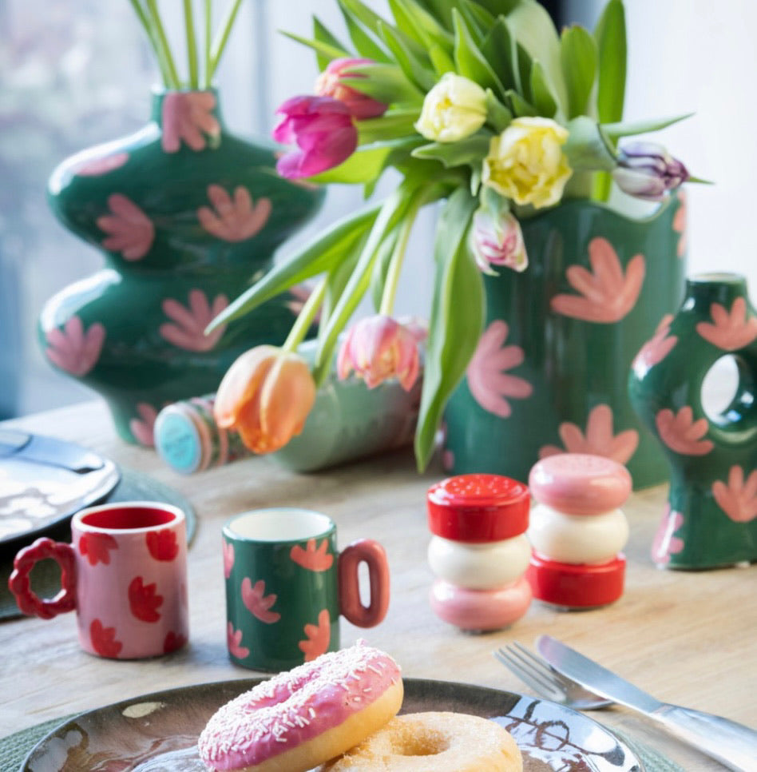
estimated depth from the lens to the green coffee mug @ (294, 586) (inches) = 33.8
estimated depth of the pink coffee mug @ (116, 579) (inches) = 34.4
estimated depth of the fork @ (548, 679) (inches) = 33.6
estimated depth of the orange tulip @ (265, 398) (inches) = 40.7
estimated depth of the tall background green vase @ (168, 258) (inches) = 47.6
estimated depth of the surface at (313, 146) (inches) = 39.5
